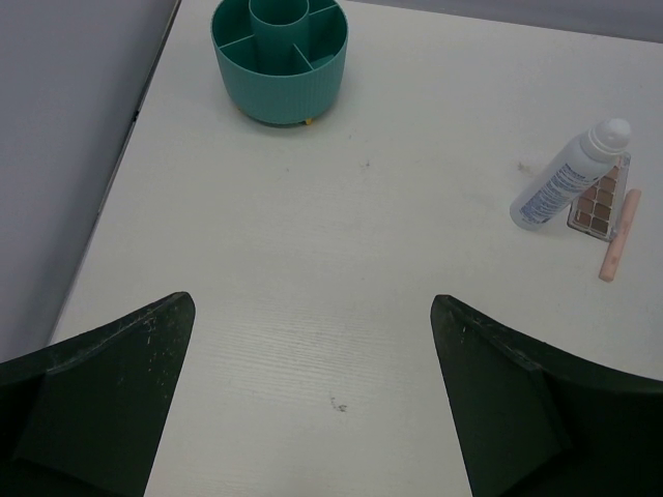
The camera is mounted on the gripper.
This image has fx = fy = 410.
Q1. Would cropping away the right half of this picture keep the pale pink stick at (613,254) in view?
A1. no

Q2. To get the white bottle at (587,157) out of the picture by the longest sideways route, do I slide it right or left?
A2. left

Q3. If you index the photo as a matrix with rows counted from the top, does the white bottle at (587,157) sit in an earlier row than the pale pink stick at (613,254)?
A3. yes

